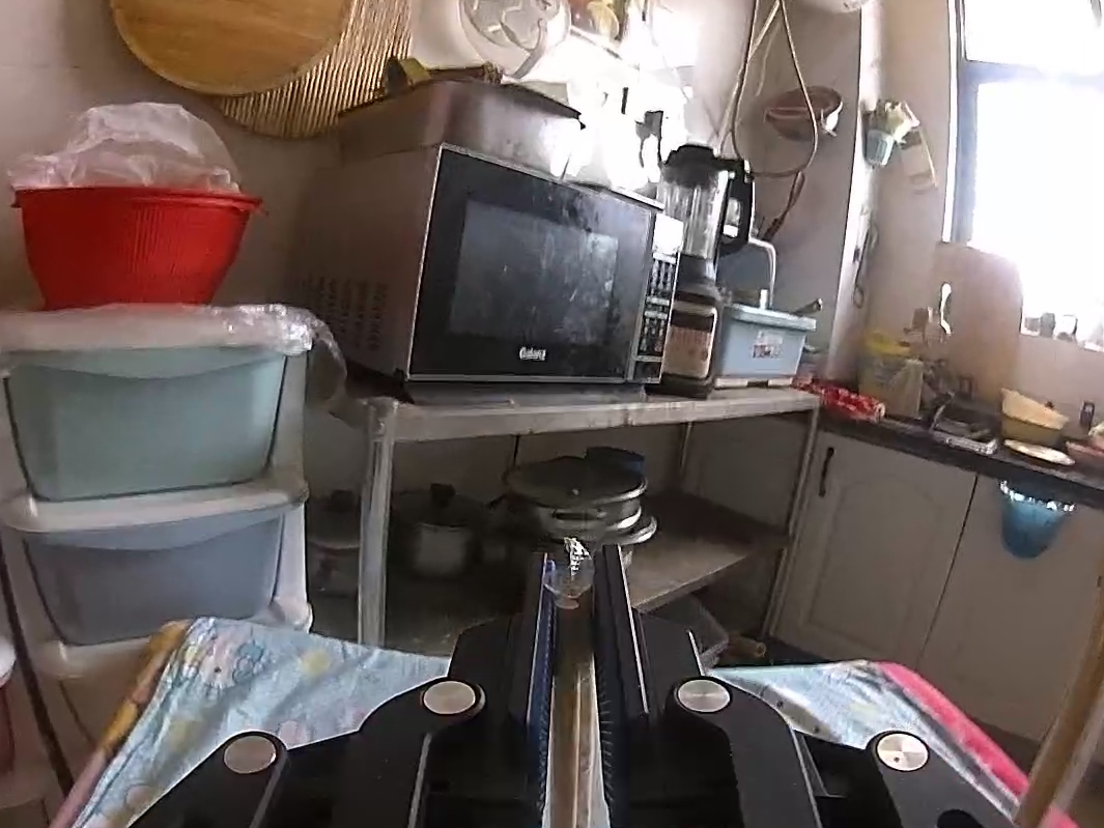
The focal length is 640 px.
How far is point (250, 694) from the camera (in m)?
0.449
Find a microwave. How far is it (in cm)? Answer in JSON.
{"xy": [440, 261], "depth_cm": 65.5}
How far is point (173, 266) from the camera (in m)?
0.506
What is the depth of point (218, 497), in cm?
55.9
